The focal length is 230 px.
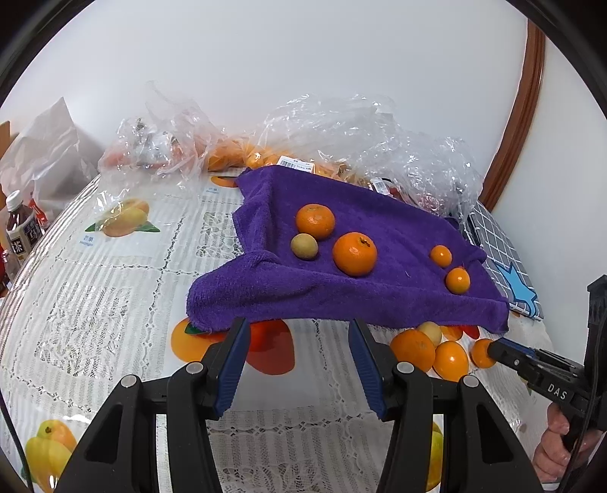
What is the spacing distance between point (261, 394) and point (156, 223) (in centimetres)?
19.2

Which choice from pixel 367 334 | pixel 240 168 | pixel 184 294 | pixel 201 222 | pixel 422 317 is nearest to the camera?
pixel 367 334

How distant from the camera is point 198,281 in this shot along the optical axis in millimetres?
146

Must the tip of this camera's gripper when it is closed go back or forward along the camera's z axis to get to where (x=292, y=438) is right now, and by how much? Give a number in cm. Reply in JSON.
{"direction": "back", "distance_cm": 2.3}

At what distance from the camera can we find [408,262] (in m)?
0.276

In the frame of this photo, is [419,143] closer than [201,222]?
No

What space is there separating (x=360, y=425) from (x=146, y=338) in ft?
0.498

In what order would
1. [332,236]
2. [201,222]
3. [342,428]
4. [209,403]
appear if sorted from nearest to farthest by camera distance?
[209,403], [342,428], [201,222], [332,236]

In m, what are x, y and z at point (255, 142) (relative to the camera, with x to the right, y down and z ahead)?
(-0.074, -0.202, 0.349)

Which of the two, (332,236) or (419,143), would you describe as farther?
(419,143)

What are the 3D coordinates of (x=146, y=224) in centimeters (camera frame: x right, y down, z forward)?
(-15.8, -4.0, 20.1)

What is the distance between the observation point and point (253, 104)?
0.359 metres

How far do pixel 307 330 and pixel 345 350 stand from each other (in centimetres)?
3.3

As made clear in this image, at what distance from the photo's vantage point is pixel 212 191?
0.920 feet

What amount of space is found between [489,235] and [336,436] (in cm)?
53.5

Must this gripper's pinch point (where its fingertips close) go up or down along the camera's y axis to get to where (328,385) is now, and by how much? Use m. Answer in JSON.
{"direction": "down", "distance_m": 0.048}

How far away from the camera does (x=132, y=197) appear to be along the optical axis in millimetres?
214

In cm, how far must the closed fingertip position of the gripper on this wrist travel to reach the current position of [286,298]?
3.6

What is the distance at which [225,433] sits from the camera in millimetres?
100

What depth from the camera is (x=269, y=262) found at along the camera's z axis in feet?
0.517

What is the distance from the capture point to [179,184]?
258 millimetres

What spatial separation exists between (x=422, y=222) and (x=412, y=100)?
0.305 metres

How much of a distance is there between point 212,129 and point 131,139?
5.32 inches

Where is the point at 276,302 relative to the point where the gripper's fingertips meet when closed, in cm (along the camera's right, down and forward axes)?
(-1.6, -0.7, 3.4)

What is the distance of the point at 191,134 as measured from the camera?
25.0 centimetres

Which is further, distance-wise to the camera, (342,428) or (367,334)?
(342,428)

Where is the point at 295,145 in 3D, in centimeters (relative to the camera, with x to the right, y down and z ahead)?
(-0.7, -20.2, 36.7)
